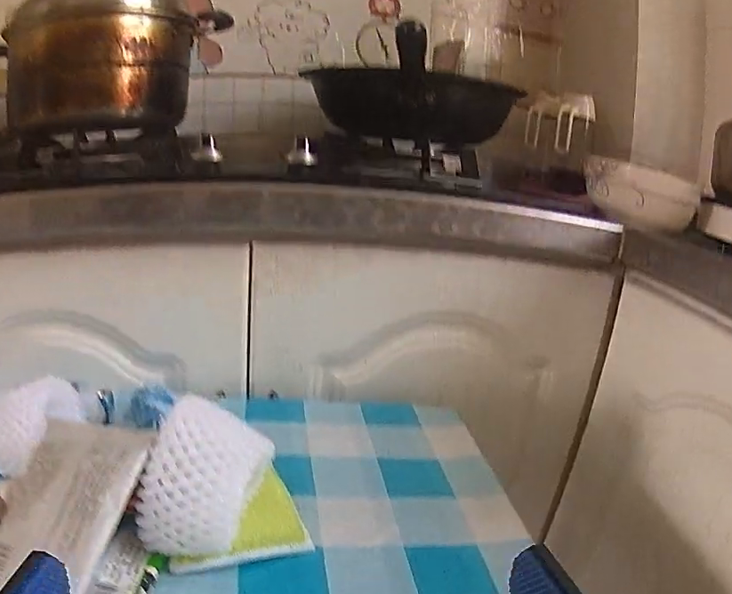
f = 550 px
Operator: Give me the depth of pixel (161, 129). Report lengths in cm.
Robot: 65.8cm
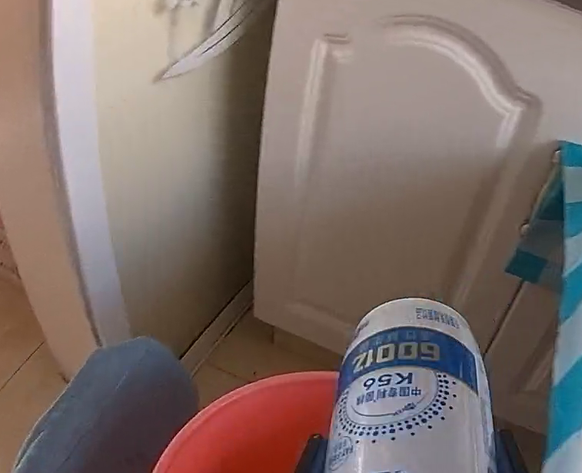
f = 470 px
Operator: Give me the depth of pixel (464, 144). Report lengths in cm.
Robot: 51.4cm
